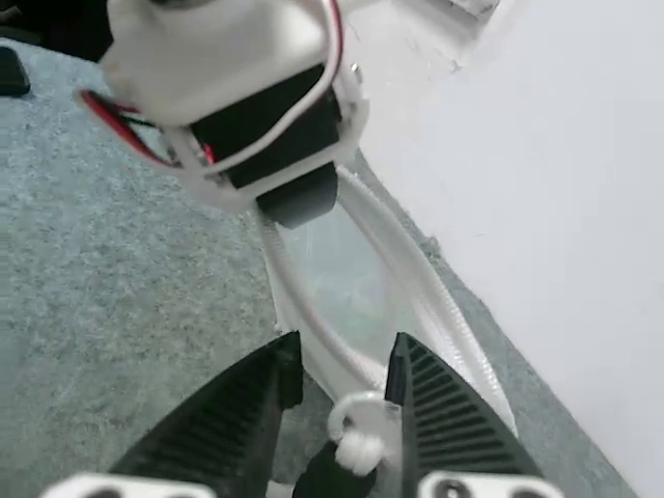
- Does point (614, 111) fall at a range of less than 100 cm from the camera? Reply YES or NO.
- YES.
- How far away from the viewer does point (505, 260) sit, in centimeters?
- Approx. 51.7 cm.
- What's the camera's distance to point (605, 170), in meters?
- Approx. 0.450 m.
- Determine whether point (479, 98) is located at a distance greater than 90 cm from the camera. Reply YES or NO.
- NO.
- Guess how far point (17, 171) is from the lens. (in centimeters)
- Approx. 31.3 cm.
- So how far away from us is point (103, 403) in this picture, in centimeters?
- Approx. 23.6 cm.
